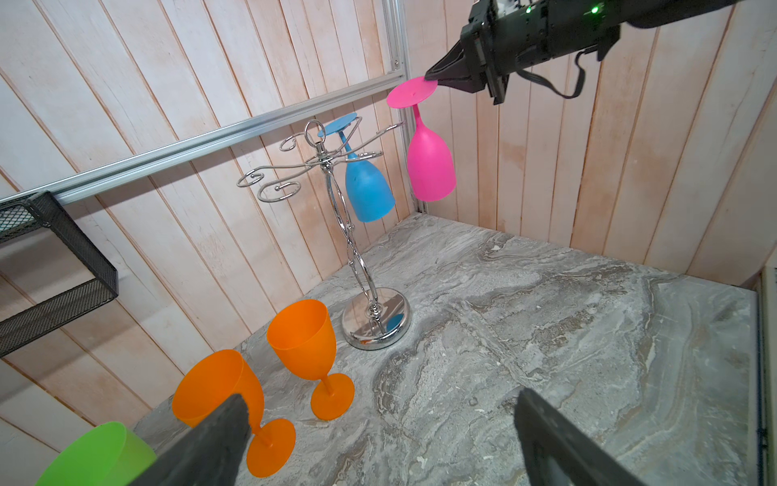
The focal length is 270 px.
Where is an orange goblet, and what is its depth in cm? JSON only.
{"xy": [306, 353], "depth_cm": 34.3}
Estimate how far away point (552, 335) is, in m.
0.454
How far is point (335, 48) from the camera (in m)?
0.638
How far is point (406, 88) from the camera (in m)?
0.404
